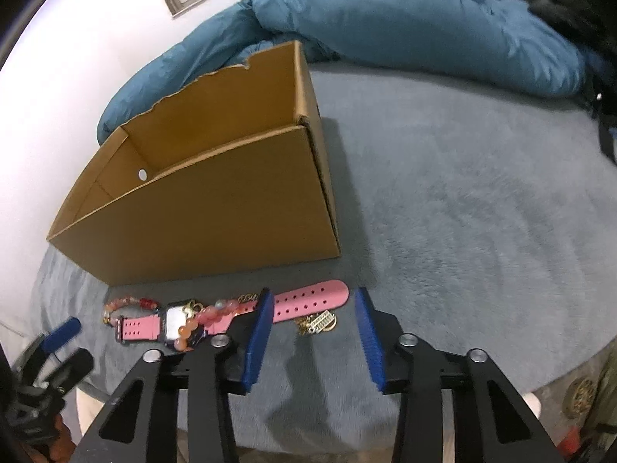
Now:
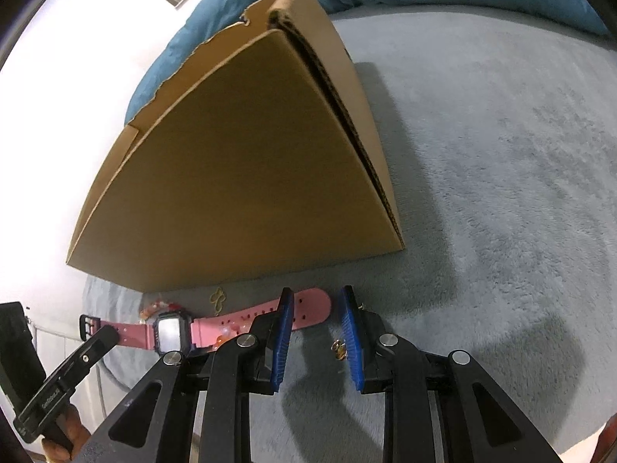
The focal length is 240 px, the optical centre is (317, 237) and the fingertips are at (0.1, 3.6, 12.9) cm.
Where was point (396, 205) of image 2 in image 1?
[338, 229]
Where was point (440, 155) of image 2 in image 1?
[372, 196]
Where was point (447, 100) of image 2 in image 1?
[384, 156]
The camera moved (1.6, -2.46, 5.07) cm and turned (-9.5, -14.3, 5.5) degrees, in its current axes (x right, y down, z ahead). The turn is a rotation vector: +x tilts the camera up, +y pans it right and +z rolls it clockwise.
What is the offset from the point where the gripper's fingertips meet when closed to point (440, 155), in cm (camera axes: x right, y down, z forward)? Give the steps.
Same point in image 1: (372, 196)
Lens distortion: too large to triangulate
Estimated depth ≈ 12.2 cm
Right of the camera ≈ 7.2 cm
Down from the camera ≈ -4.8 cm
Offset = (right, down, depth) - fingertips = (7.2, -4.8, 12.2) - (0.1, 3.6, 12.9) = (7.1, -8.4, -0.7) cm
Is that point where the fingertips would close? no
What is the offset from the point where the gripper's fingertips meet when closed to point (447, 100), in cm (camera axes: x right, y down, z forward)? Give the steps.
Same point in image 1: (384, 156)
Lens distortion: too large to triangulate
Estimated depth ≈ 13.4 cm
Right of the camera ≈ 9.4 cm
Down from the camera ≈ -10.0 cm
Offset = (right, down, depth) - fingertips = (9.4, -10.0, 13.4) - (0.1, 3.6, 12.9) = (9.3, -13.6, 0.5) cm
Is that point where the fingertips would close? no
